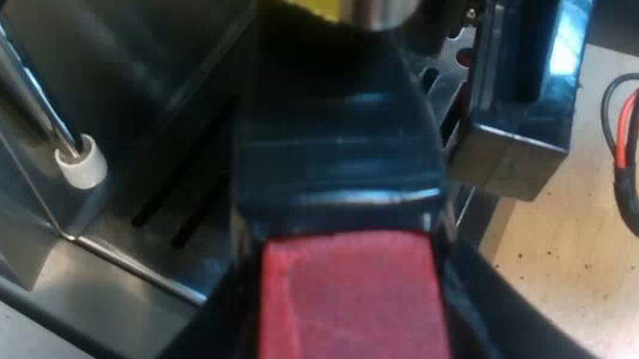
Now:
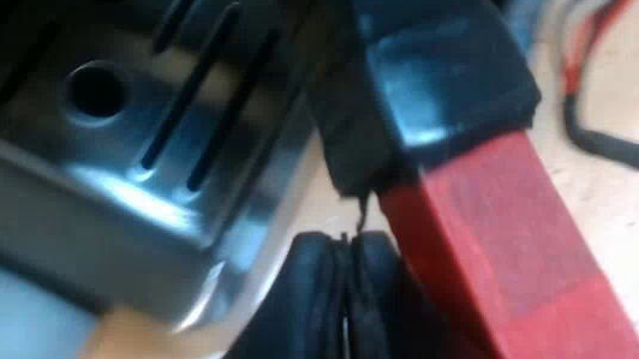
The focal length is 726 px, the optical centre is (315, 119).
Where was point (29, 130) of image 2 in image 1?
[199, 272]
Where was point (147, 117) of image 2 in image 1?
hidden
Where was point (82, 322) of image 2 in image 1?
out of view
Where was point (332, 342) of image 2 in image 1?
on the gripper
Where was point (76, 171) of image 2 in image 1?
hidden
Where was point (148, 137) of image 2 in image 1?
hidden
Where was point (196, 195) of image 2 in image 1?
hidden
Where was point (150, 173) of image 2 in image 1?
hidden
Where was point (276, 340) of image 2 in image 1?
on the gripper
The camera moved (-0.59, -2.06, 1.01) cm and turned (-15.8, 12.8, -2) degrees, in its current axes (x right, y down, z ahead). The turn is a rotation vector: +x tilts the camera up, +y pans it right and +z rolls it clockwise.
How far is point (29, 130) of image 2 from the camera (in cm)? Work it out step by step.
Match in image 1: (199, 272)
Lens distortion: small
Without the rotation = (199, 272) rotated by (15.8, -12.8, 2) degrees = (25, 65)
Shift in y = 65 - 130 = -65 px
Pixels from centre = 65 - 119 = -54 px
Depth = (focal length × move down - pixels from centre × move ahead) / shift = (726 × (-2.06) - (-54) × 1.01) / (-65) = (-1495.56 - (-54.54)) / (-65) = -1441.02 / (-65) = 22.2 cm
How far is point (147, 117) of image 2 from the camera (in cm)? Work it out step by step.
Match in image 1: hidden, so can't triangulate
Estimated depth ≈ 22.8 cm
